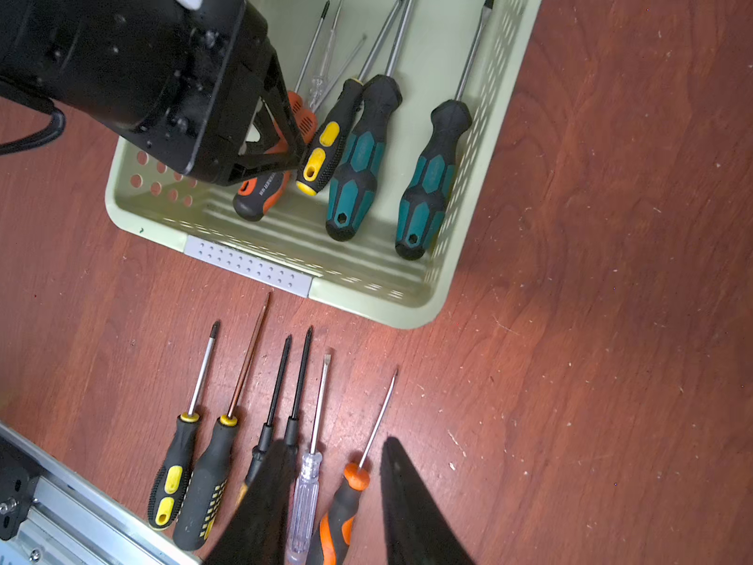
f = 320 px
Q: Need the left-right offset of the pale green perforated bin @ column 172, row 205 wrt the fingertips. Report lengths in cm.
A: left: 13.2 cm
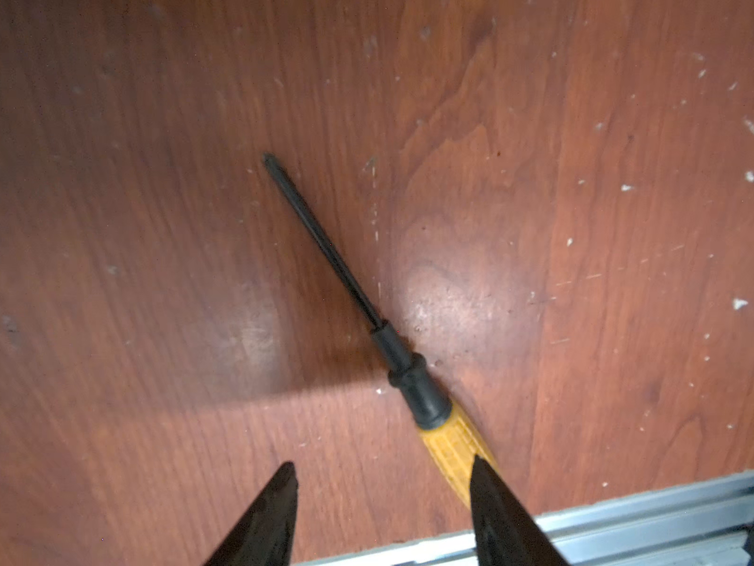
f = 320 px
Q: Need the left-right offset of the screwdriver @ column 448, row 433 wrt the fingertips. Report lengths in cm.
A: right: 2.3 cm
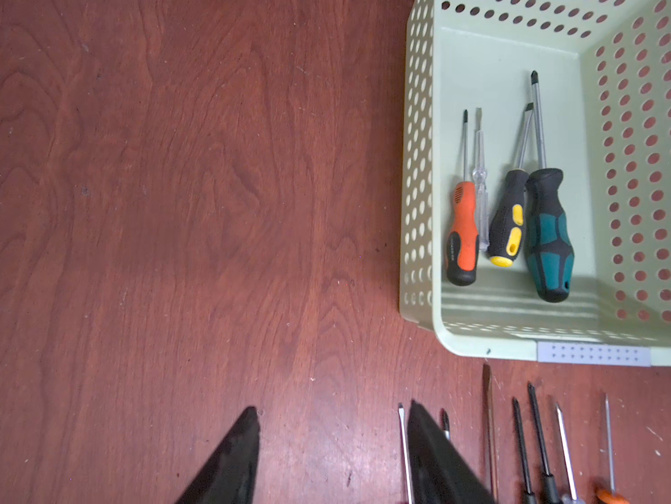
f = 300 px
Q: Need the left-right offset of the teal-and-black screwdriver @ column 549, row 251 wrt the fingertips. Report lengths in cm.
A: right: 17.7 cm
